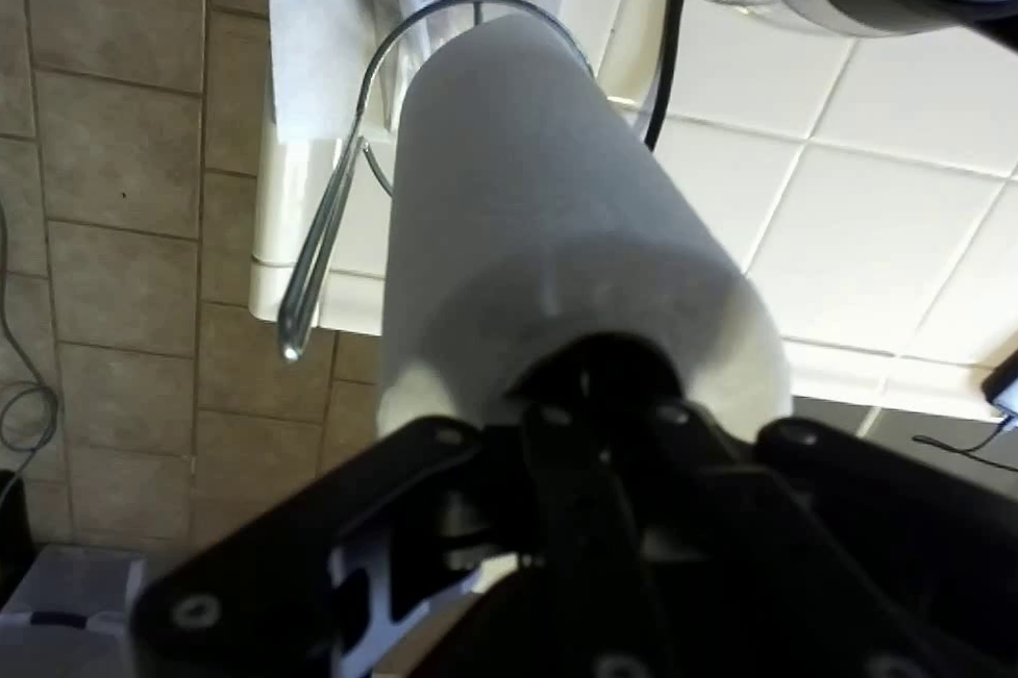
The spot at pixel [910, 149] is 0 cm above the countertop.
